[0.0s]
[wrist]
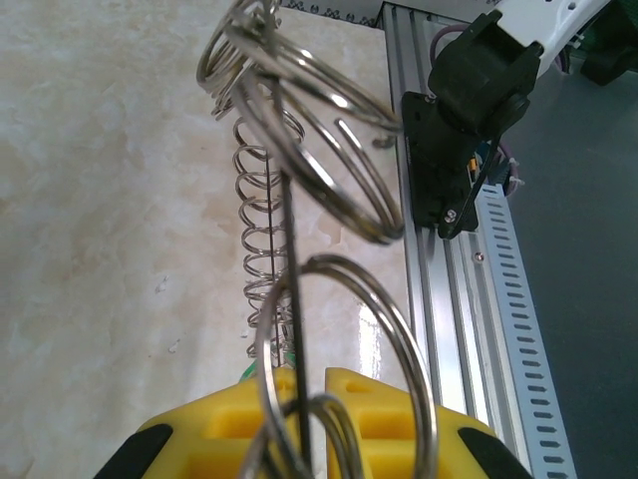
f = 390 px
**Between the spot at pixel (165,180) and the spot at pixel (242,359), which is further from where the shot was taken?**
It would be the spot at pixel (165,180).

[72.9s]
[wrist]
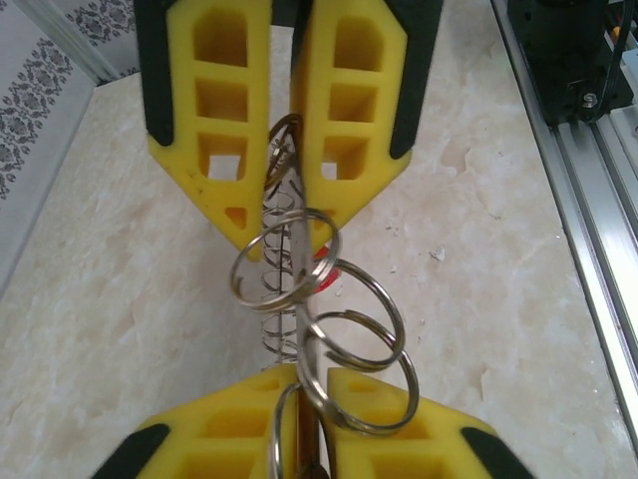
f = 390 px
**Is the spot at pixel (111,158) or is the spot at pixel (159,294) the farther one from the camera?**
Probably the spot at pixel (111,158).

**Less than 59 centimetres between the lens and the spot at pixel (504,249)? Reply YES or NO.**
YES

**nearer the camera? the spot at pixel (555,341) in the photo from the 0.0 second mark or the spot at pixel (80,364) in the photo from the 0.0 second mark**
The spot at pixel (80,364) in the photo from the 0.0 second mark is in front.

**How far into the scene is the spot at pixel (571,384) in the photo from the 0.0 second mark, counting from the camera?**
Looks like 35.1 centimetres.

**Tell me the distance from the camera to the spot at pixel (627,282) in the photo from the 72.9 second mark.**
Somewhere near 28.9 centimetres.

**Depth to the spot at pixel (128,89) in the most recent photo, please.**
The depth is 72.2 centimetres.

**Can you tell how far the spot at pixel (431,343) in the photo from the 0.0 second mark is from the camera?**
The depth is 34.3 centimetres.

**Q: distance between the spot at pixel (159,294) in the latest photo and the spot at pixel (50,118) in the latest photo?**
It comes to 49.6 centimetres.

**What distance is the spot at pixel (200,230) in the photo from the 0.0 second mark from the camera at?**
About 35.1 centimetres from the camera.

